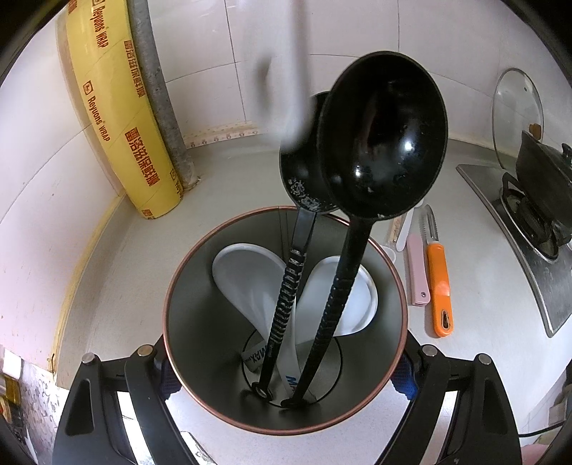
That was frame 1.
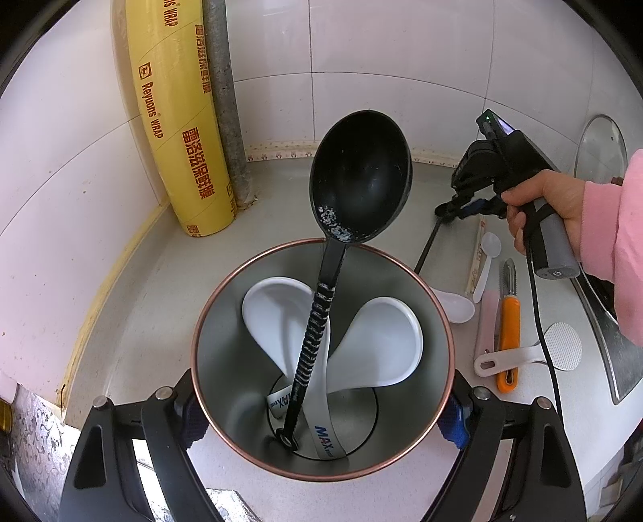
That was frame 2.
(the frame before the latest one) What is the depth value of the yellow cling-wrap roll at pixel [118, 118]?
Estimated at 7.1 inches.

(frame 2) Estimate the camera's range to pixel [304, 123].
The depth is 14.2 inches.

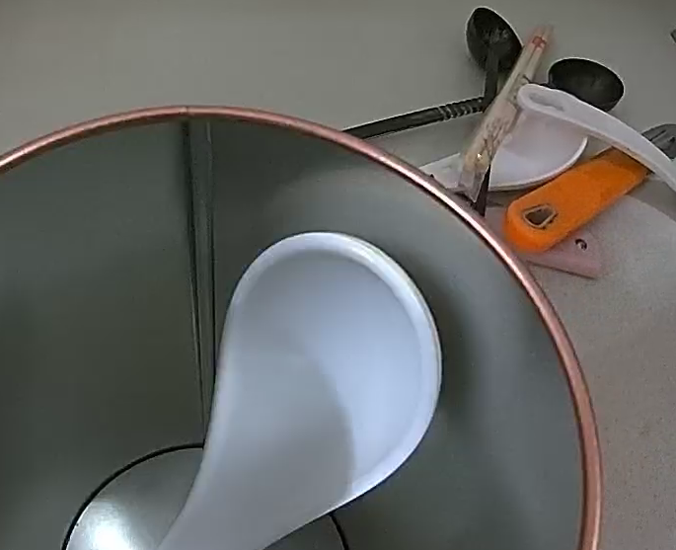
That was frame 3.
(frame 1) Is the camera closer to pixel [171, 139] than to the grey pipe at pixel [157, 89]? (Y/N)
N

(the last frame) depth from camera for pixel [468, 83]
Depth: 12.9 inches.

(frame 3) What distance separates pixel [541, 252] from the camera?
It's 9.5 inches away.

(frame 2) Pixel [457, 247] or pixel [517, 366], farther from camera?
The more distant is pixel [457, 247].

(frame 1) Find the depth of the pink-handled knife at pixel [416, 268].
Roughly 8.6 inches from the viewpoint.

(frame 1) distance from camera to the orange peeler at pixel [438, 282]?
It's about 7.8 inches away.

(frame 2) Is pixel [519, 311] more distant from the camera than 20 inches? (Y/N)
N

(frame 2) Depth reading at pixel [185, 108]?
Roughly 7.5 inches from the viewpoint.

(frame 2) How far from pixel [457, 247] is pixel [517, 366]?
It comes to 7.1 inches.

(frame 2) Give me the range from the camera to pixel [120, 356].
The depth is 7.7 inches.

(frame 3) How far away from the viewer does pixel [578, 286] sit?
10.1 inches or so.

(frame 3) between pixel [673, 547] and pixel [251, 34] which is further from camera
I'd go with pixel [251, 34].

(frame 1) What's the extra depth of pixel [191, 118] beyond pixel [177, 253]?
Just about 3.5 inches.

